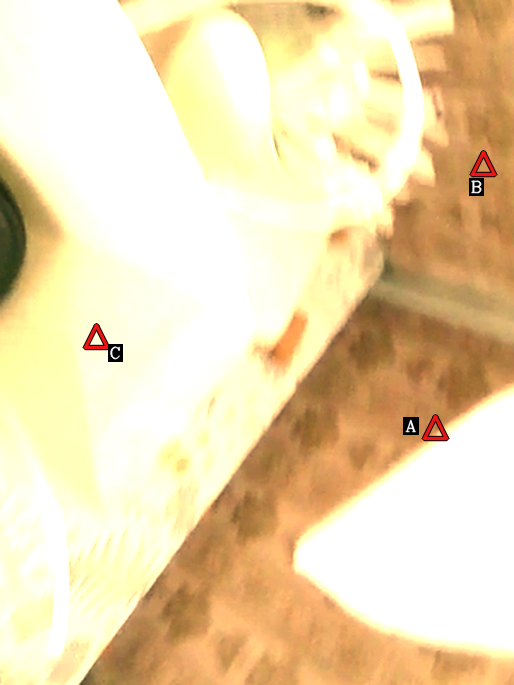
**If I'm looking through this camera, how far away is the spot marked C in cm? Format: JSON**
{"estimate_cm": 33.0}

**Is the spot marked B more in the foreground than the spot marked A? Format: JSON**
{"estimate": true}

